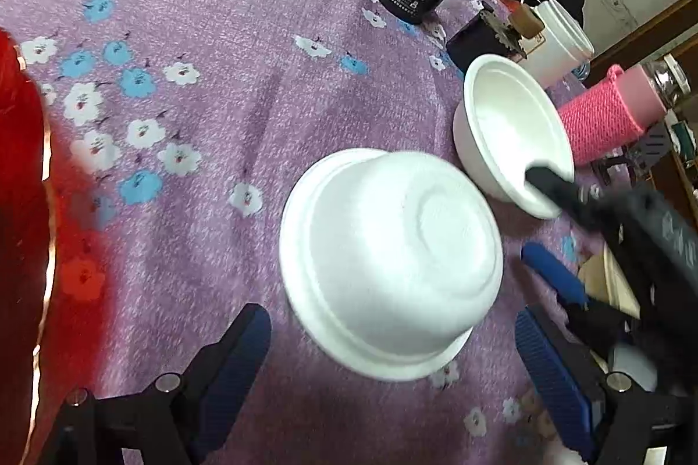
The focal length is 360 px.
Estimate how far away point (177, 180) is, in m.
0.14
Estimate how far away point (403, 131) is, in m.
0.24
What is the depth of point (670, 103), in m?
0.29
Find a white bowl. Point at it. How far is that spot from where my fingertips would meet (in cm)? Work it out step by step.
Where the fingertips would meet: at (393, 302), depth ≈ 13.1 cm
White bowl: at (389, 244), depth ≈ 14.1 cm
Forward = object depth - fingertip depth = 14.1 - 13.1 = 1.0 cm
Right of the fingertips ≈ -0.1 cm
Down from the fingertips ≈ -2.1 cm
Straight-line distance = sqrt(forward^2 + right^2 + down^2) = sqrt(1.0^2 + (-0.1)^2 + (-2.1)^2) = 2.3 cm
